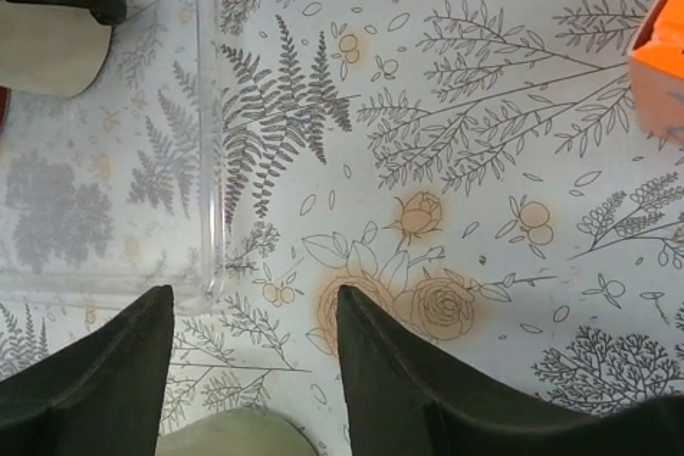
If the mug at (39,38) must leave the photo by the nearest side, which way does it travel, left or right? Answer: left
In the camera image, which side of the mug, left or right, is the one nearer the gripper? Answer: right
